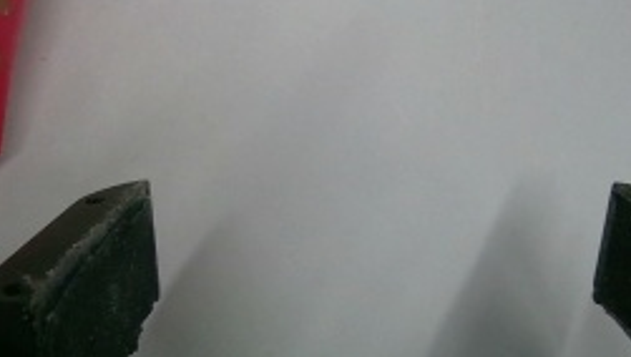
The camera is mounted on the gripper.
Input: Compute the depth of the spot at (x=411, y=28) in camera coordinates. No need to be exact. Tell me briefly.
Output: About 14 cm.
Input: In the actual world, the spot at (x=300, y=297) is how far from the spot at (x=111, y=320)? No need to be exact. Answer in a sentence.
Output: It's about 4 cm.
Input: How much is the distance from the spot at (x=406, y=209) to the spot at (x=499, y=325)? No need to be exact. Answer in a sentence.
Output: They're about 3 cm apart.
Input: Tell me how far into the scene the spot at (x=111, y=302) sits, measured from the camera. No need to be exact. Answer in a sentence.
Output: The camera is 8 cm from the spot at (x=111, y=302).
Input: Let me check the distance from the spot at (x=111, y=302) to the spot at (x=393, y=353). No need to be exact. Answer in a sentence.
Output: I'd say 6 cm.
Input: How much farther off is the spot at (x=393, y=353) than the spot at (x=111, y=320)? No need to be exact. Answer in a sentence.
Output: The spot at (x=393, y=353) is 3 cm farther back.
